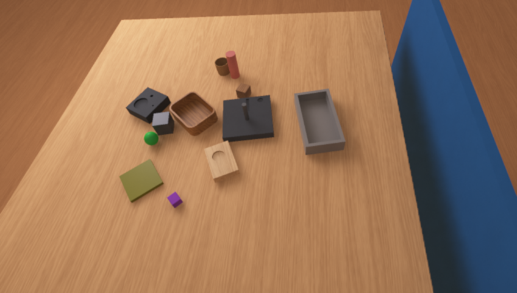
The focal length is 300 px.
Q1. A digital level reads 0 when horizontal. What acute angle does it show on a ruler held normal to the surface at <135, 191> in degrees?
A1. 90

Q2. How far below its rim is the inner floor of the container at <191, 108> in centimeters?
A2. 3.1

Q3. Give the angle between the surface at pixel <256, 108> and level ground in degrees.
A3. 0

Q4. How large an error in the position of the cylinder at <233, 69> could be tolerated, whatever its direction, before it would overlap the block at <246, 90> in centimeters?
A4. 5.3

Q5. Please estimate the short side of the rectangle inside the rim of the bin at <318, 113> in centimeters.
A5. 7.3

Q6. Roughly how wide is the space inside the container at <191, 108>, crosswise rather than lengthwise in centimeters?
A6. 7.8

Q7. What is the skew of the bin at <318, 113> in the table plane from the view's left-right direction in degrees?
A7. 85

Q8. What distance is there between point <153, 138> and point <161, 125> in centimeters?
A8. 3.9

